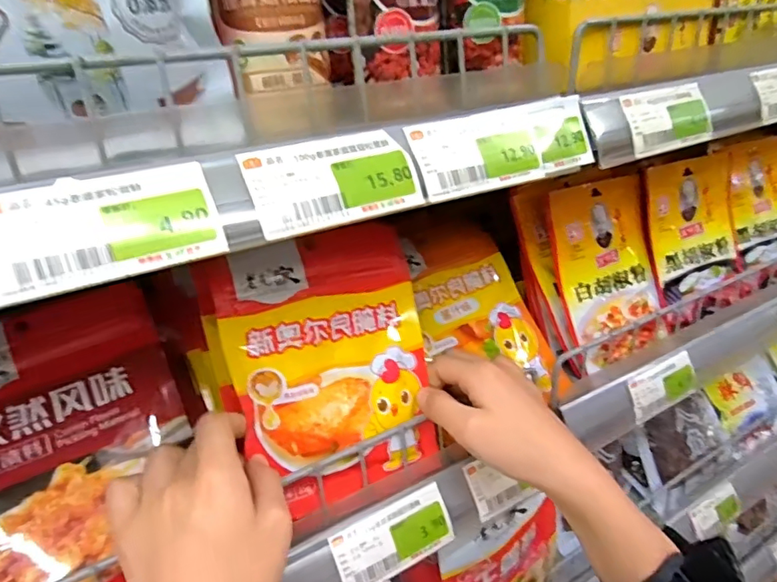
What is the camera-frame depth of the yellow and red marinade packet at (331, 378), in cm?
32.9
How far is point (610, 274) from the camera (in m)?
0.452
